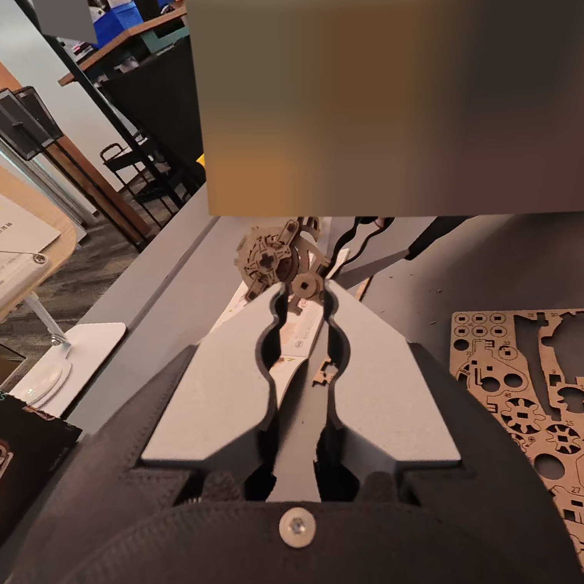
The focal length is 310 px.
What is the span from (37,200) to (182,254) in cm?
21.1

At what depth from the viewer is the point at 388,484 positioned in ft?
0.183

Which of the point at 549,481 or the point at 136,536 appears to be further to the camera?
the point at 549,481

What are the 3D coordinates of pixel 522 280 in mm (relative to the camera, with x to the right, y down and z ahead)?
(188, -8, 244)

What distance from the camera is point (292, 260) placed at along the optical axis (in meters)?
0.176

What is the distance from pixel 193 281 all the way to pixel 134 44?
91.71 inches

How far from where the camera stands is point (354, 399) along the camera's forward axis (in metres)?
0.075

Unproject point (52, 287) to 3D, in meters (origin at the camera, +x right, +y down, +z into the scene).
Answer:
(-2.396, -0.019, 3.259)

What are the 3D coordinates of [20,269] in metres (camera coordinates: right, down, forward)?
(-0.292, -0.022, 0.354)

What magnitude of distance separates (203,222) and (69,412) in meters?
0.399

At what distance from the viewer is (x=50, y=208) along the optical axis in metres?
0.411

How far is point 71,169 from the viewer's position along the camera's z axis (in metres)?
2.453

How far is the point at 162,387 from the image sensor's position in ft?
0.266

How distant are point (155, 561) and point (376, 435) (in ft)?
0.147

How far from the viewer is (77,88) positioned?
4.445m

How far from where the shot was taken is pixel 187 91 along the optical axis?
3.578 ft

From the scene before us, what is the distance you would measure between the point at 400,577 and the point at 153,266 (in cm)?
62.6

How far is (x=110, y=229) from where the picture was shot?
3896mm

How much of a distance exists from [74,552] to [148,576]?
1.6 centimetres
